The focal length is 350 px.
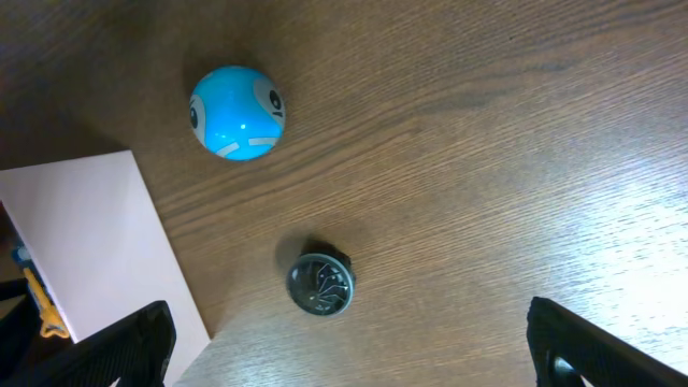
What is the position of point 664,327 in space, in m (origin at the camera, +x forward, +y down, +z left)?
(0.240, 0.094, -0.224)

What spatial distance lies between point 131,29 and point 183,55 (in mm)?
48

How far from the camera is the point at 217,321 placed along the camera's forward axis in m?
0.320

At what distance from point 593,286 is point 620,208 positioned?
5.8 centimetres

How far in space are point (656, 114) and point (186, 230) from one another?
1.142 feet

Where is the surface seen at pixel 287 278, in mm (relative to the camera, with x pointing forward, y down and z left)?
(266, 66, 41)

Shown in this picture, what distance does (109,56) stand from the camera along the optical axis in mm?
277

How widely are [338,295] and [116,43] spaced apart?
0.262m

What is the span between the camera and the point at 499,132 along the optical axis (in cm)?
23.1

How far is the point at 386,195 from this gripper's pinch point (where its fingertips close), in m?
0.169

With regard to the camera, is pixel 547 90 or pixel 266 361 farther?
pixel 266 361

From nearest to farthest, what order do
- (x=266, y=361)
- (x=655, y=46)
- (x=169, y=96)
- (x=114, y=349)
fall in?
(x=114, y=349)
(x=655, y=46)
(x=169, y=96)
(x=266, y=361)

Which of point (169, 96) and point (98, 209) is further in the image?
point (169, 96)

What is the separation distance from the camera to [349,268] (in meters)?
0.270

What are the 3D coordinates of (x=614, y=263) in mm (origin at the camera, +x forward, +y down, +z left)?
(236, 49, -187)

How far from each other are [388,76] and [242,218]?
0.524 feet

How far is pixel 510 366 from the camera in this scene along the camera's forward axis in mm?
271

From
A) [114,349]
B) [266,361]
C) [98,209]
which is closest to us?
[114,349]

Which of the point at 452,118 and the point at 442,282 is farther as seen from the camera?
the point at 442,282

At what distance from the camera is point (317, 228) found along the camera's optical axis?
0.275m

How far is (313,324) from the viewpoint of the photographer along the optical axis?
298 millimetres

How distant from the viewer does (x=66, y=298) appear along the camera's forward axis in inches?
8.35

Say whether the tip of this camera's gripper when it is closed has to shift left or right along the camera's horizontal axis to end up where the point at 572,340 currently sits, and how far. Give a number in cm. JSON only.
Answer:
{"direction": "right", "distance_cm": 5.1}

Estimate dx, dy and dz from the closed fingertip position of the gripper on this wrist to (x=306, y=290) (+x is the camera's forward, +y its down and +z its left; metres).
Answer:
(0.168, 0.039, 0.025)

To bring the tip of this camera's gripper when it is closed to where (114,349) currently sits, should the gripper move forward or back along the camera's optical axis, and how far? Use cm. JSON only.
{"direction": "back", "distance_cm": 2.2}

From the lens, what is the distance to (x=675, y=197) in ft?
0.720

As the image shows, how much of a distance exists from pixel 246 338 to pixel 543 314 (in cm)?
28.7
